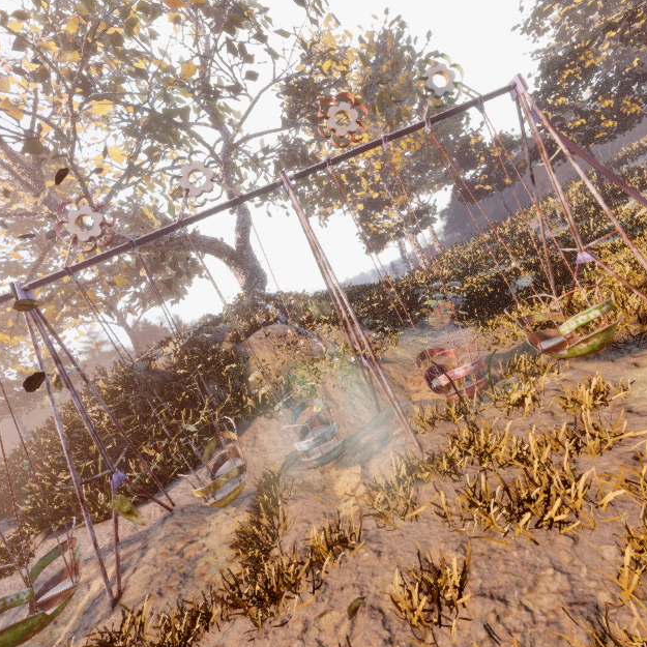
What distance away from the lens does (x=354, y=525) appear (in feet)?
17.0

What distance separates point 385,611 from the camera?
3.52m

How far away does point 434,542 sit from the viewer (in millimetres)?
4087

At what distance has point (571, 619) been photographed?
251 cm

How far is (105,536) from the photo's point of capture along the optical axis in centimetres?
888

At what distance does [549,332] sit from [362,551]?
6.98 m

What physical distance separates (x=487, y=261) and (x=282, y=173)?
24.7 m

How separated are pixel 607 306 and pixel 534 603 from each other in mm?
5465

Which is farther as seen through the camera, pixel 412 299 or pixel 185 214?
pixel 185 214

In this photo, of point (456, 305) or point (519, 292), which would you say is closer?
point (519, 292)

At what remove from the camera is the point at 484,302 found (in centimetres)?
1653

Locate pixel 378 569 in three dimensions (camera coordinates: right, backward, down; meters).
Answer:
(0.67, -4.06, 3.03)

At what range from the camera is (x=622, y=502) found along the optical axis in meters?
3.56

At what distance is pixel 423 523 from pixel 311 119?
25.2 metres

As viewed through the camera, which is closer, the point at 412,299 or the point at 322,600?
the point at 322,600

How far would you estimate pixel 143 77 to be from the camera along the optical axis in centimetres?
1617

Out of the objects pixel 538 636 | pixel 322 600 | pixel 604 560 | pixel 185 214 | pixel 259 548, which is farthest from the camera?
pixel 185 214

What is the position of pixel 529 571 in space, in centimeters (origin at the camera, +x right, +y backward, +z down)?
(204, -328, 246)

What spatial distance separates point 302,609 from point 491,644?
2.16 metres

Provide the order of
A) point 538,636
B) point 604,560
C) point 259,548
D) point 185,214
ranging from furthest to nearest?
point 185,214, point 259,548, point 604,560, point 538,636

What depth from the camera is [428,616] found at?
3284mm

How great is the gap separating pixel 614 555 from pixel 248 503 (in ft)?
23.2

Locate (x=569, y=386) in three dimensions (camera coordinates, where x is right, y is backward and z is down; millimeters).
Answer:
(4115, -5551, 1057)
